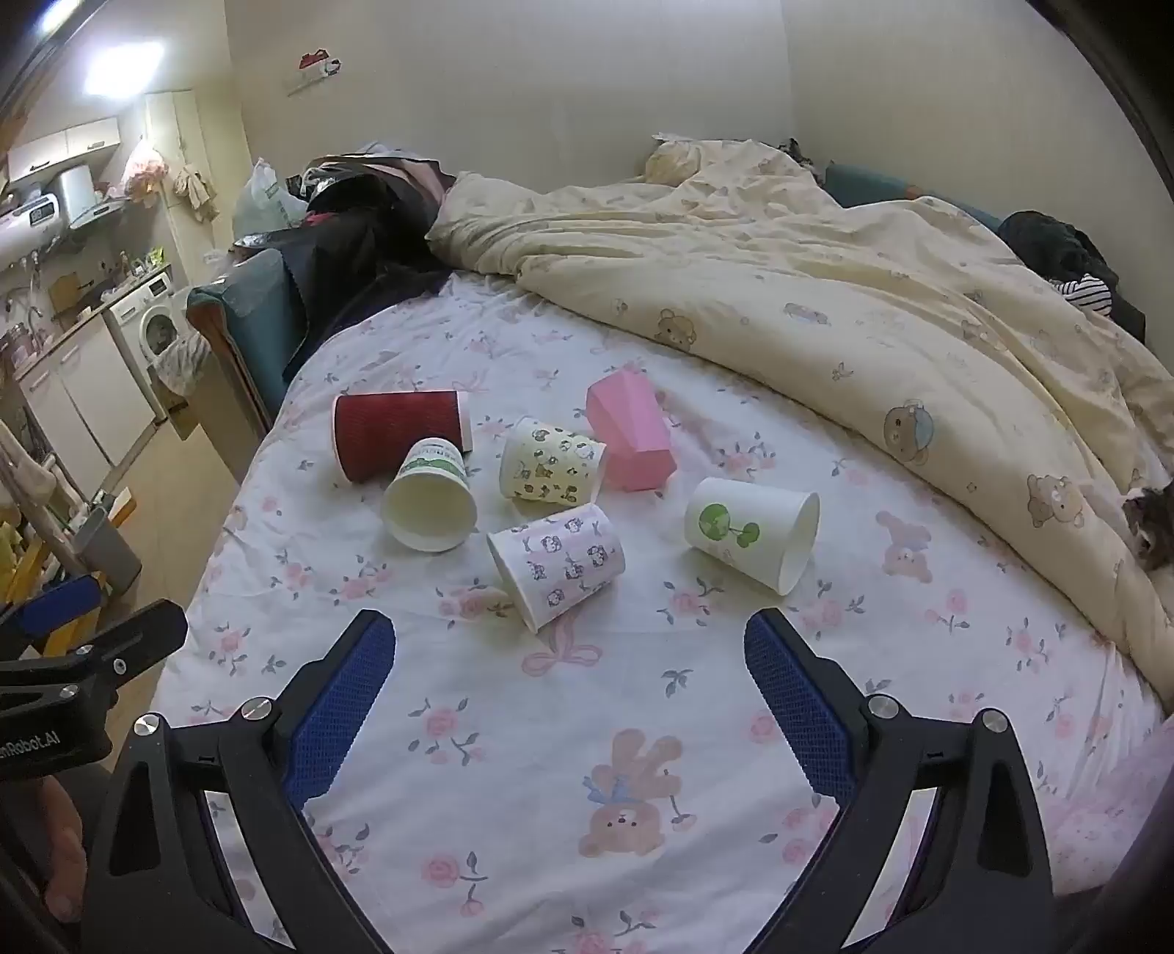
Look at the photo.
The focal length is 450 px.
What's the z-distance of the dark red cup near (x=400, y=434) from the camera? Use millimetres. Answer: Roughly 381 mm.
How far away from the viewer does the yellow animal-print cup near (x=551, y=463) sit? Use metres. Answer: Estimated at 0.33 m.
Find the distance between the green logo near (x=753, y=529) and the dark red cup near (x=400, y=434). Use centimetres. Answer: It's about 30 cm.
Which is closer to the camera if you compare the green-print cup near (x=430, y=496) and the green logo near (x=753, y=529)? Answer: The green logo is nearer the lens.
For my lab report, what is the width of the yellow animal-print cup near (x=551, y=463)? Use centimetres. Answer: About 8 cm across.
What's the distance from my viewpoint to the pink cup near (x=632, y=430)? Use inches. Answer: That's 14 in.
